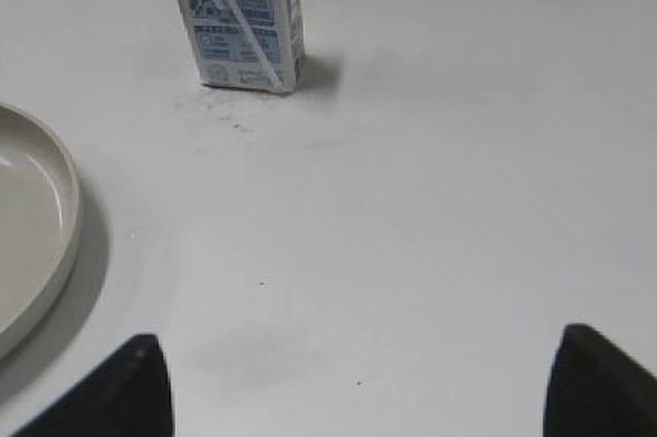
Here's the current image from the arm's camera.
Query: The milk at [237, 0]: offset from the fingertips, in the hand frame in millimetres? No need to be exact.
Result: Left by 63 mm, up by 20 mm, forward by 336 mm
